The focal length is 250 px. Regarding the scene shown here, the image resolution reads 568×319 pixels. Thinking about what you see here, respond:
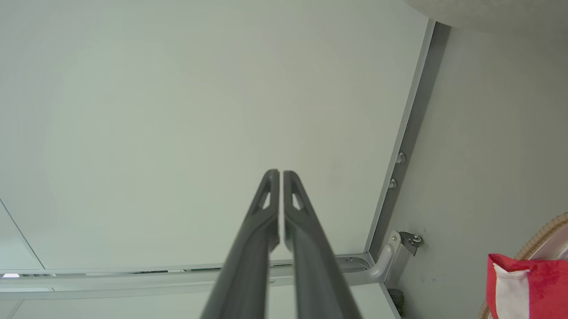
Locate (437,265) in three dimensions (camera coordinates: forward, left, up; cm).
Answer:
(68.4, -41.3, -28.6)

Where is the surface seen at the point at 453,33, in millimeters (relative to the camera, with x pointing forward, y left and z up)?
(603, -408, 305)

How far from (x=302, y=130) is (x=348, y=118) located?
0.412ft

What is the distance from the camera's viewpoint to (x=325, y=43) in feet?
1.888

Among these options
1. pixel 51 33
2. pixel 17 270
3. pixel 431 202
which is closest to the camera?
pixel 51 33

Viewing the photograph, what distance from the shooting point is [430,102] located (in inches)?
27.28

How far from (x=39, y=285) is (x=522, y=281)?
1.200m

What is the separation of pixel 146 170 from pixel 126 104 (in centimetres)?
18.8

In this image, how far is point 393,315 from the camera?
0.736 metres

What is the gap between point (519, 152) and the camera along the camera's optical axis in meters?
0.466

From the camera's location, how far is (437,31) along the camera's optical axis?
64.9 cm

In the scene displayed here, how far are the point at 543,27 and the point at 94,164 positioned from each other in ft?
2.811

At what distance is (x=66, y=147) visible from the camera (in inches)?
24.05

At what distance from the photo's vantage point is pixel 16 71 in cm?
51.1

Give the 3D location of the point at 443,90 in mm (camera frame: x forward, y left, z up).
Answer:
(648, -407, 176)

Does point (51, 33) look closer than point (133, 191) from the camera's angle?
Yes

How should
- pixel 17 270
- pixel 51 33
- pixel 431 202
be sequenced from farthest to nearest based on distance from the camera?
pixel 17 270 > pixel 431 202 > pixel 51 33

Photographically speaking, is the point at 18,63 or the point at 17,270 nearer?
the point at 18,63

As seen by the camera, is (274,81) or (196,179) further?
(196,179)

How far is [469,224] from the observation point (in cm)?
58.0

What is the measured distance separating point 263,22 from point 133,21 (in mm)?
276

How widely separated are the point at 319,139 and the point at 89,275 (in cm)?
90.8

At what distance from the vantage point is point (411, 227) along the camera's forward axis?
2.601 ft
